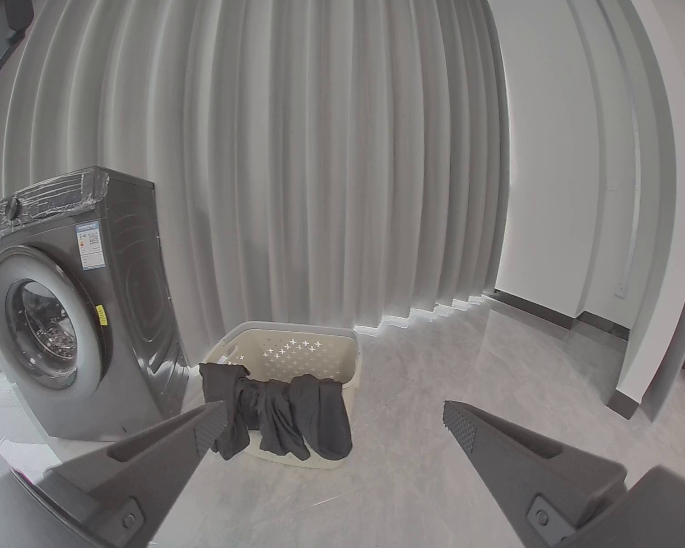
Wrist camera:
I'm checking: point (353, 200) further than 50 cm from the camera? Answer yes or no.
Yes.
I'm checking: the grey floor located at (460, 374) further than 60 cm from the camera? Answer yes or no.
Yes.
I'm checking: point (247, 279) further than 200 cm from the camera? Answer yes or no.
No.
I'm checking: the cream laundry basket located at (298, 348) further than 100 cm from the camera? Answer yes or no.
No.
